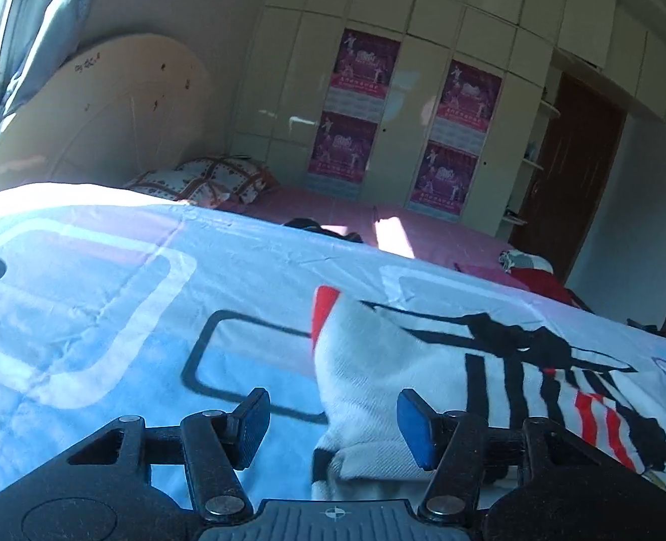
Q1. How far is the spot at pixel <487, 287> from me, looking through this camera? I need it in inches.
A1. About 20.3 in.

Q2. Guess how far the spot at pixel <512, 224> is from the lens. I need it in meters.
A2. About 2.991 m.

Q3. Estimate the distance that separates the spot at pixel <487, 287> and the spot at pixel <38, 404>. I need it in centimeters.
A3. About 53.4 cm.

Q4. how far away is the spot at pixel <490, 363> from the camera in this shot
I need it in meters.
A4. About 0.300 m.

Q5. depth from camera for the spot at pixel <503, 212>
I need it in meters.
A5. About 2.713 m.

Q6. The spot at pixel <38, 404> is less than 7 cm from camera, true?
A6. No.

